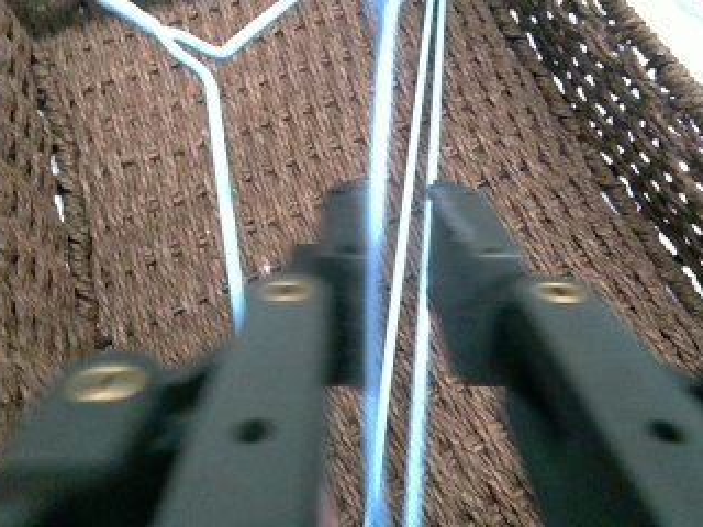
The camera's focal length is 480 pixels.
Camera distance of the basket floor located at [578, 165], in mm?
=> 237mm, roughly.
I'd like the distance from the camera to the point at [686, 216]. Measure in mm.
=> I'd estimate 200mm.
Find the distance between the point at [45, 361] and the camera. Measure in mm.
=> 152mm from the camera.
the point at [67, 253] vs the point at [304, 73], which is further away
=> The more distant is the point at [304, 73].
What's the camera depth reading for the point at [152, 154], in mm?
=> 227mm from the camera.
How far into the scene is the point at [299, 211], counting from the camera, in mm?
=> Its depth is about 220mm.
